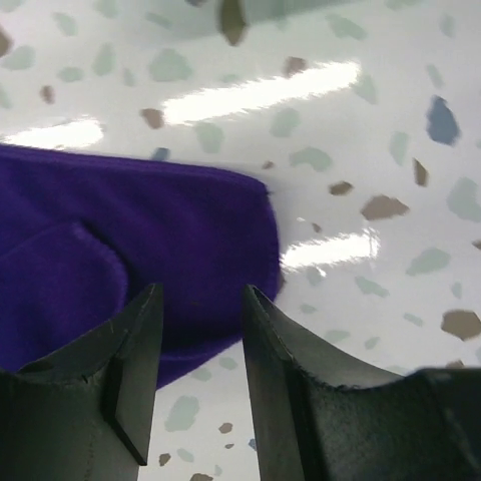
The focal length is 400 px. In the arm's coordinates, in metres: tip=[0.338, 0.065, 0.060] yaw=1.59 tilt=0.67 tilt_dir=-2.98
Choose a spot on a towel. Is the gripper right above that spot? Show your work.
Towel: pixel (26, 230)
Spot straight below the gripper: (212, 262)
Gap right in the image: about -0.095 m
Gap up in the image: about 0.014 m
Image right, in the arm's axes = (cos(yaw), sin(yaw)) = (cos(1.59), sin(1.59)) = (-0.019, 1.000)
Image up, in the arm's axes = (-sin(yaw), cos(yaw)) = (-1.000, -0.019)
Move = gap right * image right + gap up * image up = -0.095 * (-0.019, 1.000) + 0.014 * (-1.000, -0.019) = (-0.012, -0.095) m
Goal = tip + move = (0.338, 0.065) + (-0.012, -0.095) = (0.326, -0.030) m
Distance to move = sqrt((-0.012)^2 + (-0.095)^2) = 0.096 m
Lined up (within 0.02 m)? 0.096 >= 0.02, so no
